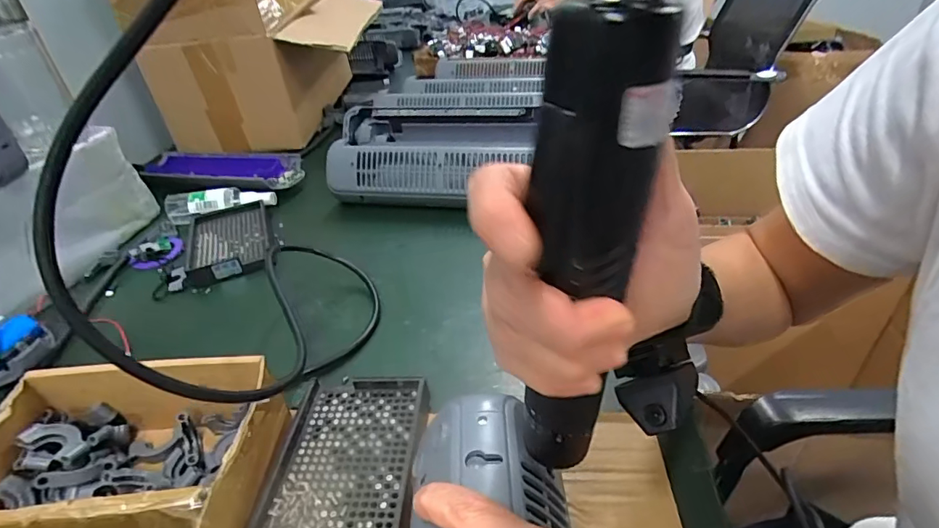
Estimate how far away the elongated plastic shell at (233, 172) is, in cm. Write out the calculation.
Edges: (140, 171), (305, 172)
Physical size ~ 24.9 cm
Size in pixels = sqrt((305 - 140)**2 + (172 - 171)**2) = 165 px
Focal length ~ 480 px
Depth = focal length * physical size / size in pixels = 480 * 24.9 / 165 = 72.4 cm
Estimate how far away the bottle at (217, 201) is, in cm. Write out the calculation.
Edges: (165, 211), (276, 196)
Physical size ~ 14.9 cm
Size in pixels = sqrt((276 - 165)**2 + (211 - 196)**2) = 112 px
Depth = focal length * physical size / size in pixels = 480 * 14.9 / 112 = 63.9 cm
